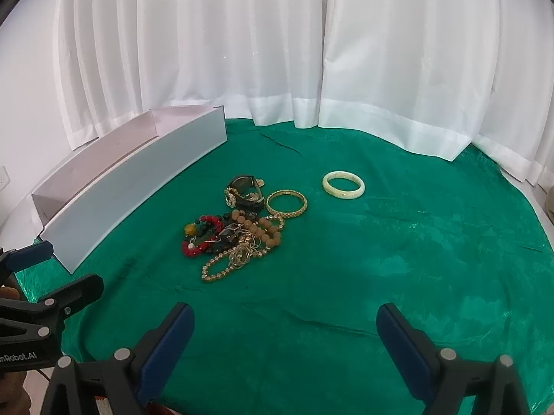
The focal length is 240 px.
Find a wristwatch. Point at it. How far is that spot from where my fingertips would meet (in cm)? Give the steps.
Where the fingertips would meet: pixel (286, 299), depth ≈ 12.9 cm
Wristwatch: pixel (237, 197), depth ≈ 37.0 cm
Ahead = object depth - fingertip depth = 37.0 - 12.9 = 24.1 cm
Right of the fingertips ≈ -7.6 cm
Down from the fingertips ≈ -9.7 cm
Total distance = √(ahead² + right² + down²) = √(24.1² + (-7.6)² + (-9.7)²) = 27.1 cm
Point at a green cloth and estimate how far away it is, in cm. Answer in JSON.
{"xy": [284, 362], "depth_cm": 21.0}
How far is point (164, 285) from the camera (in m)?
0.271
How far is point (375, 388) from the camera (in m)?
0.184
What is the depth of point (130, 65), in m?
0.538
